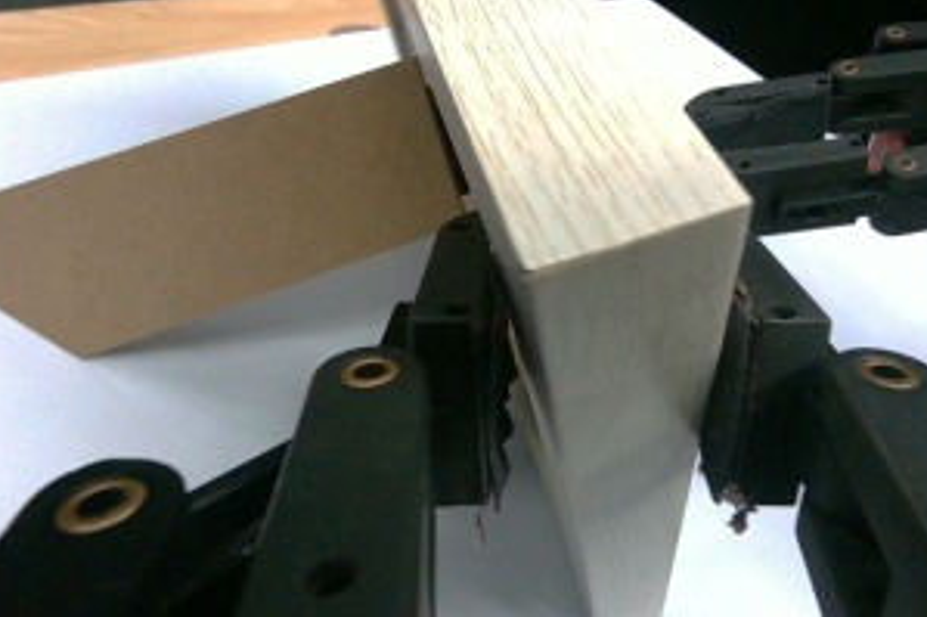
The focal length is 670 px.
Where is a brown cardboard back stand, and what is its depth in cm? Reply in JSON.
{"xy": [212, 215], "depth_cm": 20.3}
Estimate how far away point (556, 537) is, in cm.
22.4
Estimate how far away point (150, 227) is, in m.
0.208
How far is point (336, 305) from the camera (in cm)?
27.1
